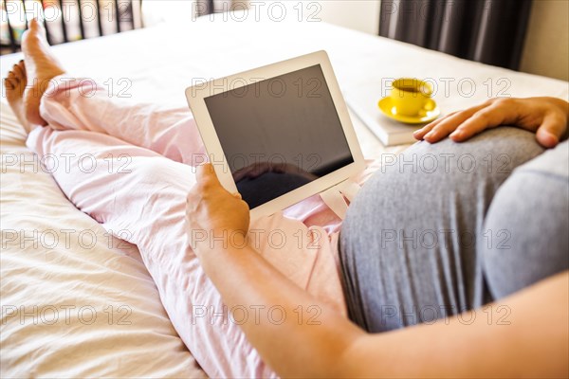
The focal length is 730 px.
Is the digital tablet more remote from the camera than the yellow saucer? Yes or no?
no
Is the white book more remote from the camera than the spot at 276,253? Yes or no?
yes
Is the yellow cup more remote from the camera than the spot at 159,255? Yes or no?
yes
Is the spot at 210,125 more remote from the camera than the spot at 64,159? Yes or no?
no
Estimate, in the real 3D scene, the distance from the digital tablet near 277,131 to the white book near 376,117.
0.34 meters
